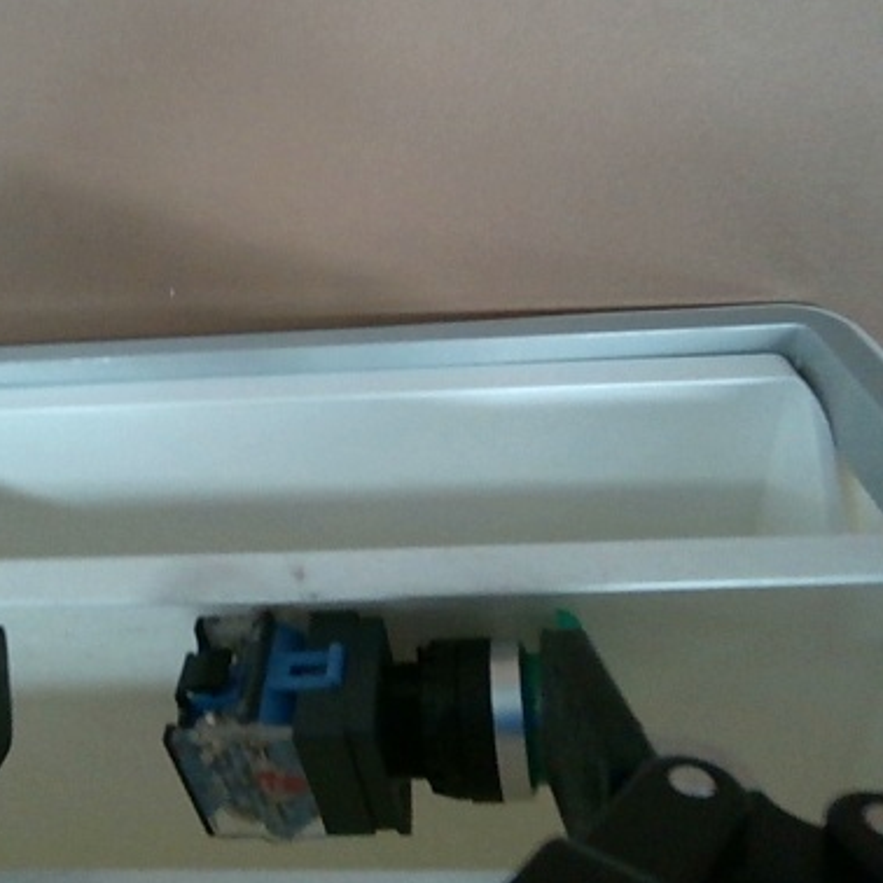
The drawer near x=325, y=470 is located 86 mm from the end effector's fingertips.
